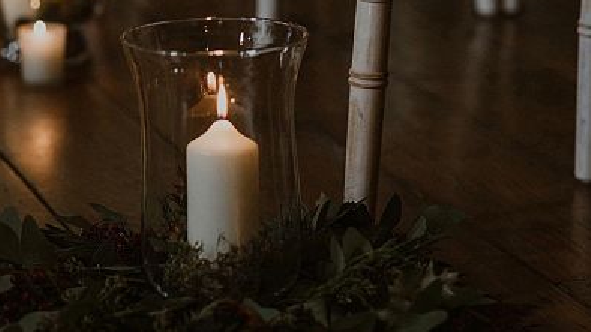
The white pillar candle @ (x=222, y=185) lies at a distance from the green foliage @ (x=215, y=311) of about 0.1 meters.
The Euclidean distance from the spot at pixel (x=392, y=166) to the glass hurricane vase @ (x=215, y=129) measures 0.6 meters.
Seen from the camera, the glass hurricane vase @ (x=215, y=129) lies at a depth of 2.1 meters.
The spot at pixel (x=239, y=215) has a depth from the camera of 2.1 meters.
Taking depth into account, the spot at pixel (x=239, y=215) and the spot at pixel (x=362, y=150) are 0.3 meters apart.
